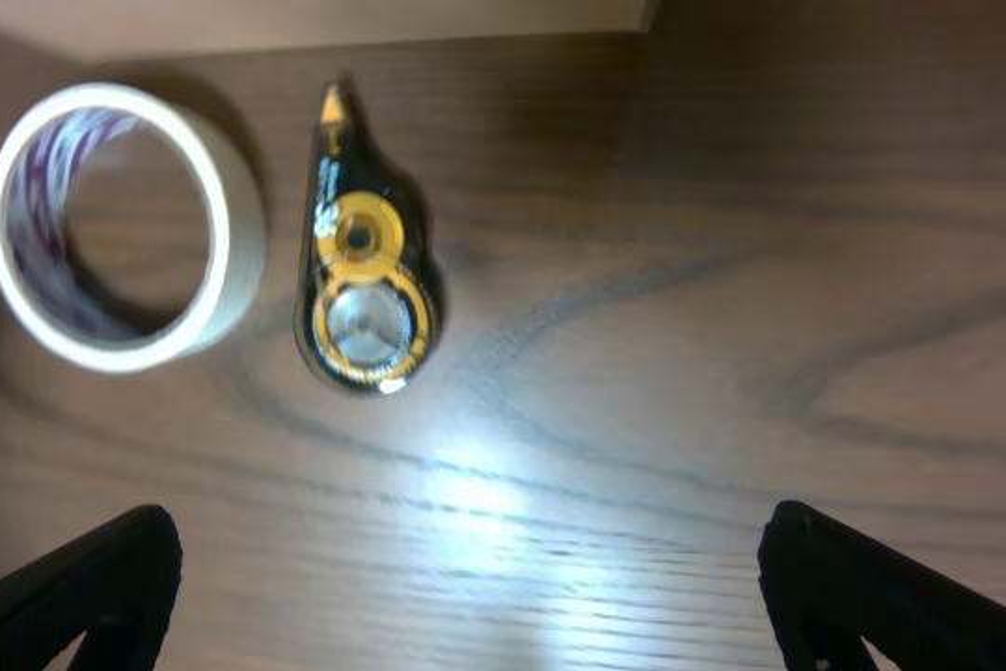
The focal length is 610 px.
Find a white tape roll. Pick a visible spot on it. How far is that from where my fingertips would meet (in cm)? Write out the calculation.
Where the fingertips would meet: at (462, 555), depth ≈ 9.5 cm
White tape roll: at (90, 112), depth ≈ 19.5 cm
Forward = object depth − fingertip depth = 19.5 − 9.5 = 10.0 cm
Right of the fingertips ≈ -12.1 cm
Down from the fingertips ≈ -10.6 cm
Total distance = √(forward² + right² + down²) = √(10.0² + (-12.1)² + (-10.6)²) = 18.9 cm
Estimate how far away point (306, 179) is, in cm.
20.6
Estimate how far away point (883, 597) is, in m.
0.069
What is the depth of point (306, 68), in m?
0.200
